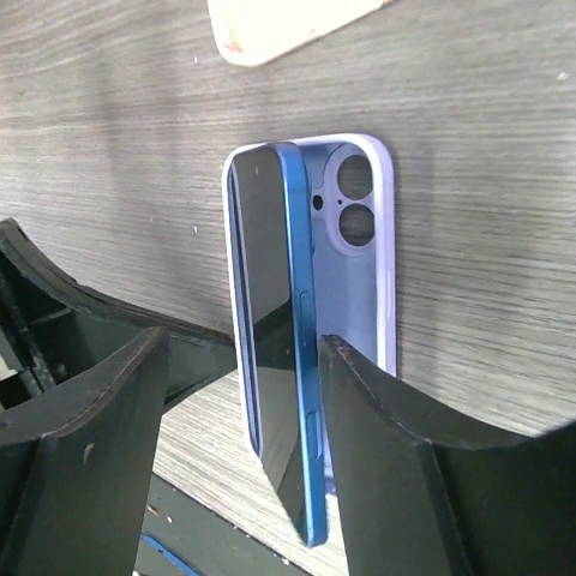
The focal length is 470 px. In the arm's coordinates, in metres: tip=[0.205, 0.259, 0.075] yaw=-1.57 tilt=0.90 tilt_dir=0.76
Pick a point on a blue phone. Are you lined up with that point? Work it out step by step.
Blue phone: pixel (285, 361)
Spot straight below the gripper: (331, 306)
Gap right in the picture ~ 0.009 m (measured parallel to the ground, though from here the point appears left of the landing spot)
Gap up in the picture ~ -0.008 m
Picture right, in the arm's axes = (cos(yaw), sin(yaw)) = (cos(-1.57), sin(-1.57)) = (0.001, -1.000)
Picture up, in the arm's axes = (-sin(yaw), cos(yaw)) = (1.000, 0.001)
Move = gap right * picture right + gap up * picture up = 0.009 * (0.001, -1.000) + (-0.008) * (1.000, 0.001) = (-0.008, -0.009) m
Goal = tip + move = (0.205, 0.259) + (-0.008, -0.009) = (0.197, 0.250) m
Distance to move = sqrt((-0.008)**2 + (-0.009)**2) = 0.012 m
Lined up (within 0.02 m)? 0.012 < 0.02, so yes
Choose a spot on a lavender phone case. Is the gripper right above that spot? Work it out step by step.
Lavender phone case: pixel (357, 257)
Spot straight below the gripper: (331, 306)
Gap right in the picture ~ 0.009 m
Gap up in the picture ~ 0.021 m
Picture right, in the arm's axes = (cos(yaw), sin(yaw)) = (cos(-1.57), sin(-1.57)) = (0.001, -1.000)
Picture up, in the arm's axes = (-sin(yaw), cos(yaw)) = (1.000, 0.001)
Move = gap right * picture right + gap up * picture up = 0.009 * (0.001, -1.000) + 0.021 * (1.000, 0.001) = (0.021, -0.009) m
Goal = tip + move = (0.205, 0.259) + (0.021, -0.009) = (0.226, 0.250) m
Distance to move = sqrt(0.021**2 + (-0.009)**2) = 0.023 m
Lined up (within 0.02 m)? 0.023 >= 0.02, so no
